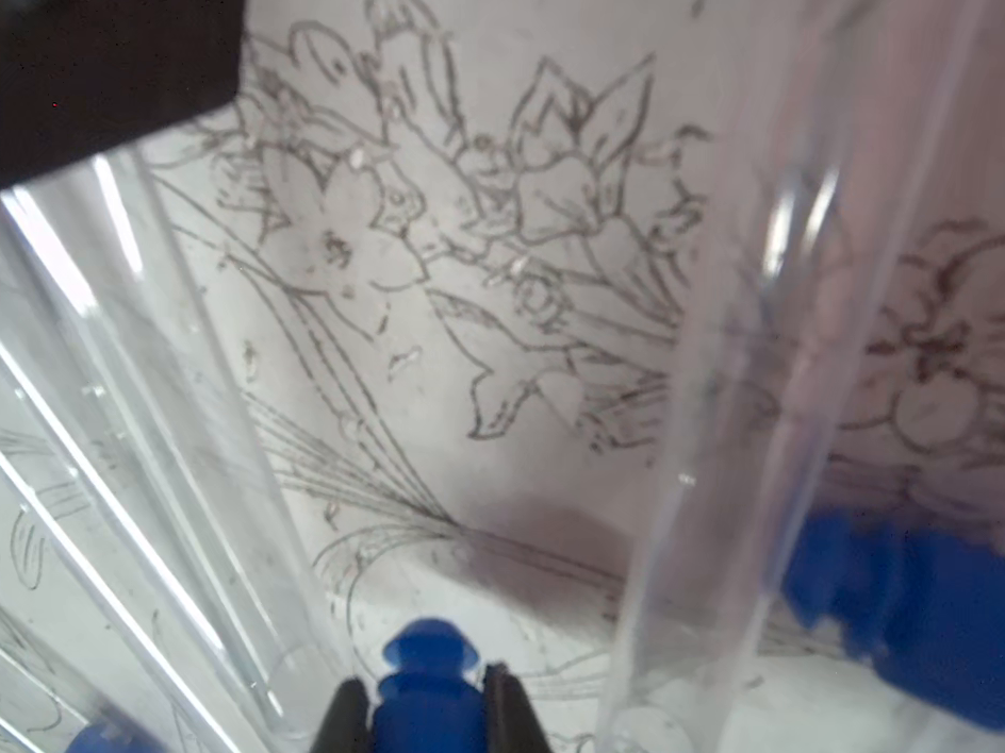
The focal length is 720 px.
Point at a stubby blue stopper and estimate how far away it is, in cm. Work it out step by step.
Position in the image: (951, 615)
Endpoints: (889, 683), (954, 536)
Size in the image = sqrt((954 - 889)**2 + (683 - 536)**2) = 161 px
True size ~ 1.5 cm
Depth = focal length * true size / size in the image = 720 * 1.5 / 161 = 6.7 cm
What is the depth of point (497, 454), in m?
0.09
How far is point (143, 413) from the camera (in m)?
0.11
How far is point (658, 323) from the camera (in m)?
0.07
